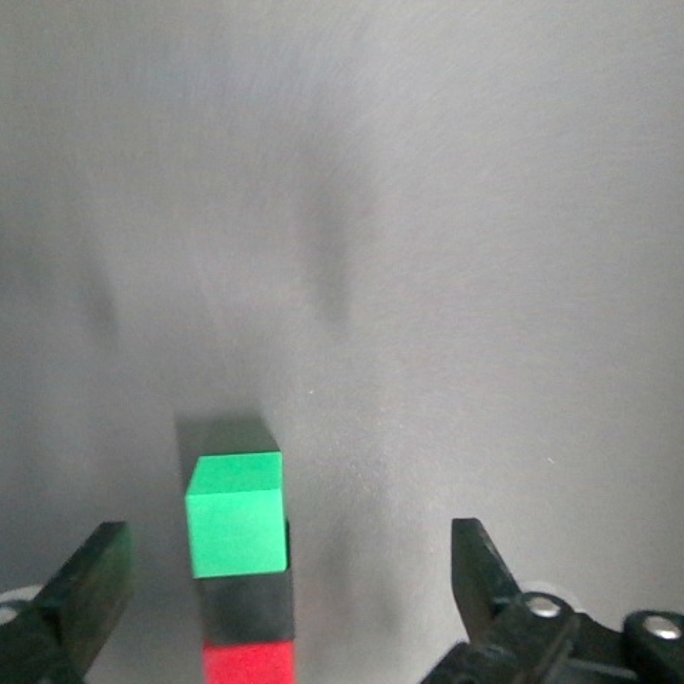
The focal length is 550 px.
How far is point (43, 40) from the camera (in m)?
0.194
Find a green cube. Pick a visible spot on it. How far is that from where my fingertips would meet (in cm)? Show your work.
Where the fingertips would meet: at (293, 556), depth ≈ 16.4 cm
Green cube: at (235, 495), depth ≈ 19.8 cm
Forward = object depth - fingertip depth = 19.8 - 16.4 = 3.4 cm
Right of the fingertips ≈ -2.3 cm
Down from the fingertips ≈ -1.0 cm
Total distance = √(forward² + right² + down²) = √(3.4² + (-2.3)² + (-1.0)²) = 4.2 cm
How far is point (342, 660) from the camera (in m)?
0.268
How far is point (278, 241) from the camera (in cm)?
22.0
